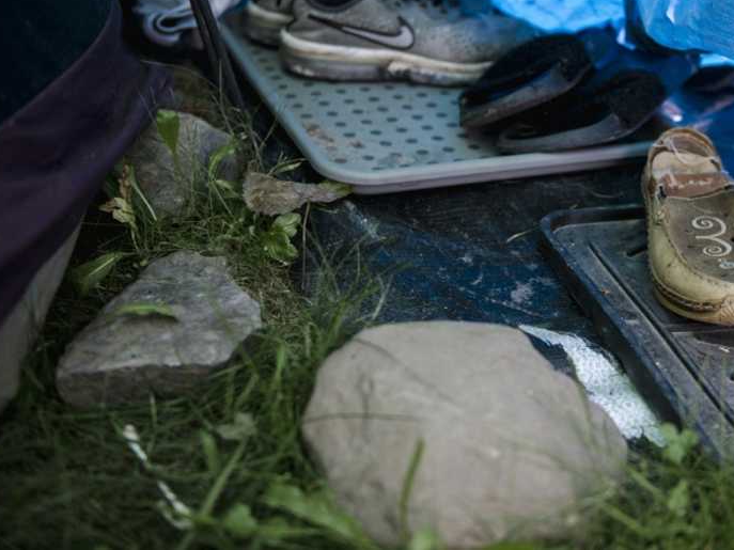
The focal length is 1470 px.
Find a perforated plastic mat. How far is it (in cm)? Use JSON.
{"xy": [396, 130], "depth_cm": 165.2}
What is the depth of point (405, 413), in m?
1.136
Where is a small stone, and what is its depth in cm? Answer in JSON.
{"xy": [158, 334], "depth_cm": 124.2}
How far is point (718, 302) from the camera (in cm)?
132.2
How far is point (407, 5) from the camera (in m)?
1.799
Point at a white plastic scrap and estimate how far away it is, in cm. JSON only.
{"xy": [605, 385], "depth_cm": 131.1}
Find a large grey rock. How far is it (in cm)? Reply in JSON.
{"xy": [458, 431], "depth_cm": 112.4}
